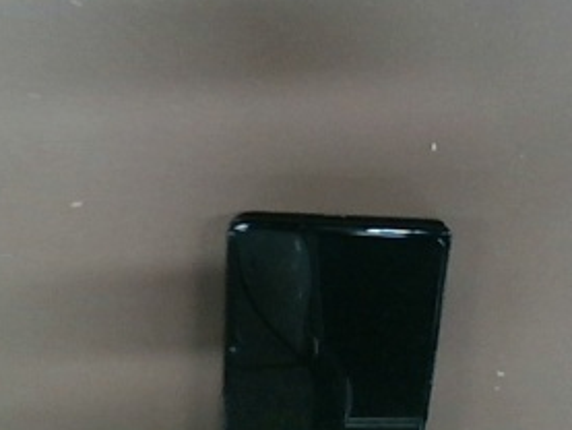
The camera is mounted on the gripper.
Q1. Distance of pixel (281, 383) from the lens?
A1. 270 millimeters.

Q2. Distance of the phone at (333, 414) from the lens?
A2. 274 millimeters.

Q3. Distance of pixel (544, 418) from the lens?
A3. 294 millimeters.

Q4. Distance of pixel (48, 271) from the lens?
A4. 266 millimeters.

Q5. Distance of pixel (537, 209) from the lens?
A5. 265 millimeters.

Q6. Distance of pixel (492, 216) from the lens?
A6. 266 millimeters.

